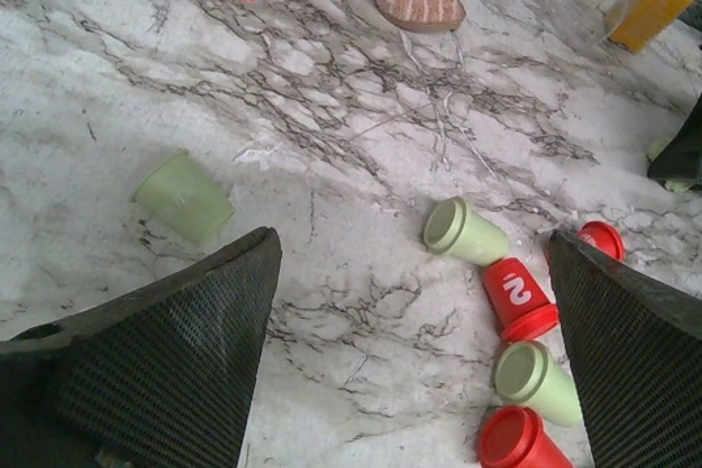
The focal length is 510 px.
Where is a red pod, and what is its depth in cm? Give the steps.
Position in the image: (527, 314)
Endpoints: (507, 259), (534, 337)
Size in the image = sqrt((534 - 507)**2 + (337 - 259)**2) = 83 px
Actual size ~ 4.5 cm
Depth = focal length * actual size / size in the image = 510 * 4.5 / 83 = 27.7 cm
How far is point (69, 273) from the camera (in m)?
0.21
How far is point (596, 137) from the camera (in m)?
0.44
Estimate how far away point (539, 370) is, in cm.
25.2
